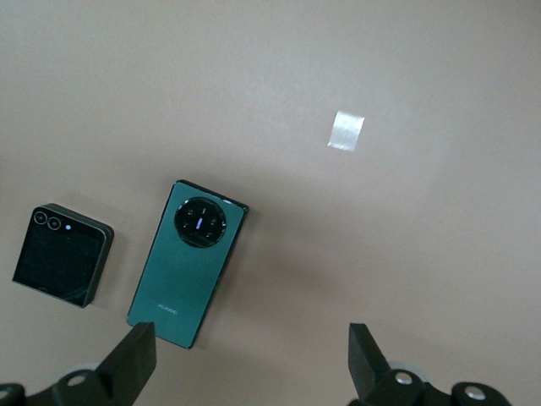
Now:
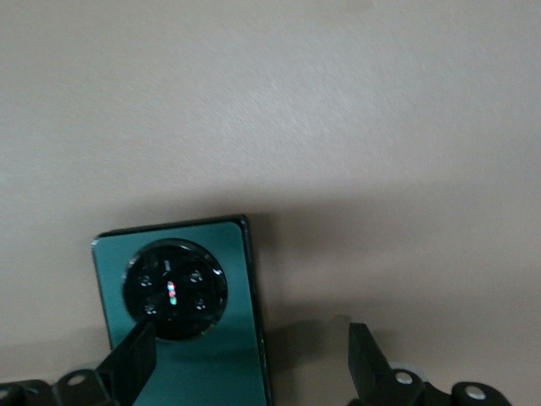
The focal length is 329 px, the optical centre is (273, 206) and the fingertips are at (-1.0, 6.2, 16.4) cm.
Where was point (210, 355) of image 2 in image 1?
[200, 259]
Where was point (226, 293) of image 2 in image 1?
[222, 236]
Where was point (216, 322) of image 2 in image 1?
[210, 246]
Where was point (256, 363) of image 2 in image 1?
[214, 279]
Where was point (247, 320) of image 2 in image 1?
[223, 254]
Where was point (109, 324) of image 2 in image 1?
[161, 221]
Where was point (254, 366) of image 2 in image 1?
[212, 279]
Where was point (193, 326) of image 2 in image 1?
[200, 242]
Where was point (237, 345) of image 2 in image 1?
[212, 262]
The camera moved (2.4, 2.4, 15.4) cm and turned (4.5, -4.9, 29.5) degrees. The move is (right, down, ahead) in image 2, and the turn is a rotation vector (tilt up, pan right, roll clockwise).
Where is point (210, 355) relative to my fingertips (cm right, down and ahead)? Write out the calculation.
In image 1: (200, 259)
Lens distortion: small
With the camera's turn undone = (200, 259) rotated by (-4.5, 4.9, -29.5) degrees = (269, 307)
Shift in x = 269 - 210 = 59 px
Pixels from centre = 269 - 273 = -4 px
Depth = (focal length * move right - pixels from centre * move ahead) / shift = (329 * 2.4 - (-4) * 15.4) / 59 = (789.6 - (-61.6)) / 59 = 851.2 / 59 = 14.4 cm
Right of the camera = (x - centre x) * depth / focal length = (210 - 273) * 14.4 / 329 = -2.8 cm
Down from the camera = (y - centre y) * depth / focal length = (355 - 206) * 14.4 / 329 = 6.5 cm
From the fingertips = (right, down, depth) - fingertips = (-2.8, 6.5, 14.4) - (-1.0, 6.2, 16.4) = (-1.8, 0.3, -2.0) cm
Is that point where the fingertips would close? yes
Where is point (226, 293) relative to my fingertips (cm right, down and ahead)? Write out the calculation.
In image 1: (222, 236)
Lens distortion: small
With the camera's turn undone = (222, 236) rotated by (-4.5, 4.9, -29.5) degrees = (277, 275)
Shift in x = 277 - 226 = 51 px
Pixels from centre = 277 - 273 = 4 px
Depth = (focal length * move right - pixels from centre * move ahead) / shift = (329 * 2.4 - 4 * 15.4) / 51 = (789.6 - 61.6) / 51 = 728 / 51 = 14.3 cm
Right of the camera = (x - centre x) * depth / focal length = (226 - 273) * 14.3 / 329 = -2.0 cm
Down from the camera = (y - centre y) * depth / focal length = (293 - 206) * 14.3 / 329 = 3.8 cm
From the fingertips = (right, down, depth) - fingertips = (-2.0, 3.8, 14.3) - (-1.0, 6.2, 16.4) = (-1.0, -2.4, -2.1) cm
Is that point where the fingertips would close? no
